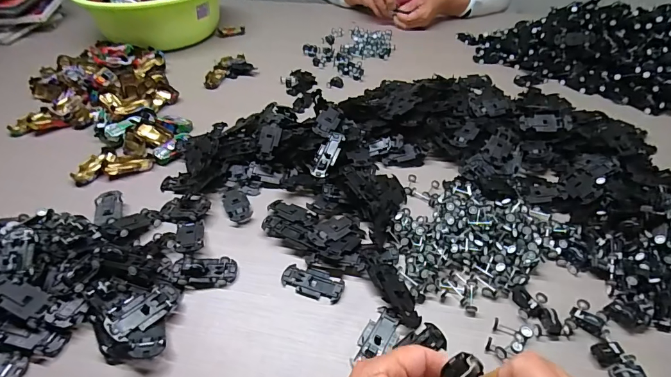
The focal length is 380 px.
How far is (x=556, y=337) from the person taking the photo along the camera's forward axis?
344mm

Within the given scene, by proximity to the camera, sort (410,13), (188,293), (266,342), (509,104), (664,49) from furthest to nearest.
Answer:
(410,13) → (664,49) → (509,104) → (188,293) → (266,342)

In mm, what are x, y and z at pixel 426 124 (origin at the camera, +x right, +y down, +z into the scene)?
(131, -93, 543)

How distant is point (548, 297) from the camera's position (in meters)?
0.367

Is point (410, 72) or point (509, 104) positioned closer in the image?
point (509, 104)

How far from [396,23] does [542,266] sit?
2.332 feet

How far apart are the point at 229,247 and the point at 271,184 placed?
0.110 m

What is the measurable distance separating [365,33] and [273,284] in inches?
25.94

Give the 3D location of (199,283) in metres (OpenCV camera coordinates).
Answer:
(-0.141, 0.099, 0.391)

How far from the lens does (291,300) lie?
0.377 meters

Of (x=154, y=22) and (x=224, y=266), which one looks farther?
(x=154, y=22)

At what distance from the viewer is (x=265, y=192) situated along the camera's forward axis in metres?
0.496

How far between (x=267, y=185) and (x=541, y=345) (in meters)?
0.353

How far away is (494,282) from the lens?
38.1 centimetres

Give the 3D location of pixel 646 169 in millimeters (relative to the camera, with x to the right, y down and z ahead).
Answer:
(396, -24, 481)

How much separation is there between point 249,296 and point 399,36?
71.5 cm

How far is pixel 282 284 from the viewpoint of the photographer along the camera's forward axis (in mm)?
391

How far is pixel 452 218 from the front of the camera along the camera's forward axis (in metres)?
0.411

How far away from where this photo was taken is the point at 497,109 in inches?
22.22

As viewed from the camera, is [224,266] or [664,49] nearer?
[224,266]

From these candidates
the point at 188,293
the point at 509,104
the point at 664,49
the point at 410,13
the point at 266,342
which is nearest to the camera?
the point at 266,342

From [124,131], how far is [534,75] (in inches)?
28.11

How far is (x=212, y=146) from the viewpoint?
51.0 centimetres
